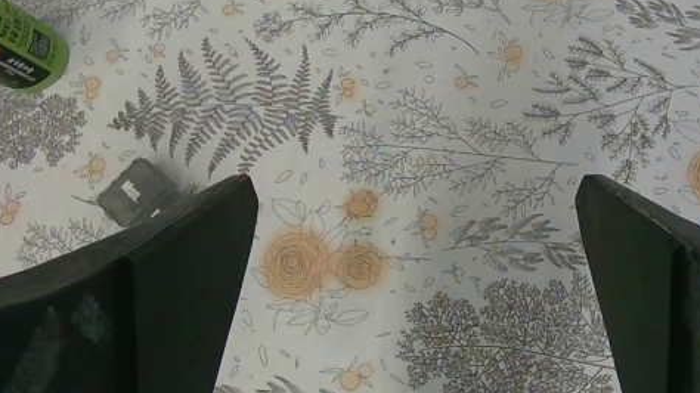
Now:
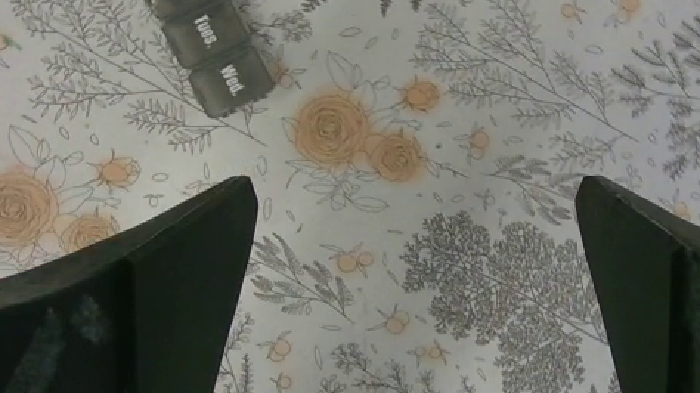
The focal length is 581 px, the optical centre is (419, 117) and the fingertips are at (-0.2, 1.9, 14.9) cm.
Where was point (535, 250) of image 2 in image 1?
[522, 303]
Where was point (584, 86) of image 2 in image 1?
[503, 137]
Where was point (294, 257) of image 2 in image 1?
[301, 392]
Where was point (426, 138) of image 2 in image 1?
[379, 238]
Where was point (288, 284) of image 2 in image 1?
out of view
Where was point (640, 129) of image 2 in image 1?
[573, 153]
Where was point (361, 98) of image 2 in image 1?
[311, 227]
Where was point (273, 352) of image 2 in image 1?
out of view
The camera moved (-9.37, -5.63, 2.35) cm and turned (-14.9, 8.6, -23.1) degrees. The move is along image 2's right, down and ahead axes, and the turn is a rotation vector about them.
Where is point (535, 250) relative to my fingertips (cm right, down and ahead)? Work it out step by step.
In image 1: (522, 303)
Lens distortion: small
Without the rotation = (522, 303) rotated by (14.9, -8.6, 23.1) degrees = (386, 156)
Shift in x = 386 - 535 = -149 px
Pixels from centre = 386 - 419 = -33 px
Depth = (focal length × move right - pixels from centre × move ahead) / shift = (581 × (-9.37) - (-33) × 2.35) / (-149) = (-5443.97 - (-77.55)) / (-149) = -5366.42 / (-149) = 36.0 cm
Right of the camera = (x - centre x) × depth / focal length = (535 - 419) × 36.0 / 581 = 7.2 cm
Down from the camera = (y - centre y) × depth / focal length = (250 - 117) × 36.0 / 581 = 8.2 cm
From the fingertips = (right, down, depth) - fingertips = (7.2, 8.2, 36.0) - (-0.2, 1.9, 14.9) = (7.4, 6.3, 21.1) cm
Would closing now pinch that exact spot? no
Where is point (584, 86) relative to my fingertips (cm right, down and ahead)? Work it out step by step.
In image 1: (503, 137)
Lens distortion: small
Without the rotation = (503, 137) rotated by (14.9, -8.6, 23.1) degrees = (434, 3)
Shift in x = 434 - 584 = -150 px
Pixels from centre = 434 - 419 = 15 px
Depth = (focal length × move right - pixels from centre × move ahead) / shift = (581 × (-9.37) - 15 × 2.35) / (-150) = (-5443.97 - 35.25) / (-150) = -5479.22 / (-150) = 36.5 cm
Right of the camera = (x - centre x) × depth / focal length = (584 - 419) × 36.5 / 581 = 10.4 cm
Down from the camera = (y - centre y) × depth / focal length = (86 - 117) × 36.5 / 581 = -1.9 cm
From the fingertips = (right, down, depth) - fingertips = (10.4, -1.9, 36.5) - (-0.2, 1.9, 14.9) = (10.6, -3.8, 21.6) cm
Would closing now pinch that exact spot? no
